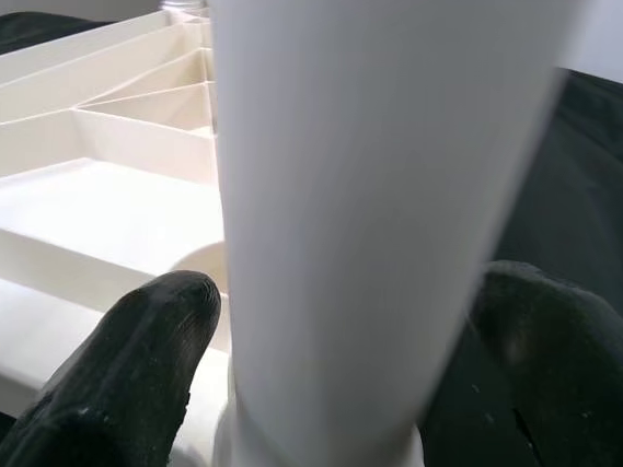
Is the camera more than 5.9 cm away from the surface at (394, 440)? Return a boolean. True
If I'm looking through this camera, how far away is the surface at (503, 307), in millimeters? Close to 84 mm.
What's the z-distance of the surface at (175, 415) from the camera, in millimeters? About 69 mm from the camera.
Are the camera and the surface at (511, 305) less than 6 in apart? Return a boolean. True
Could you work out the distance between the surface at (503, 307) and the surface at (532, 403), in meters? Around 0.018 m.
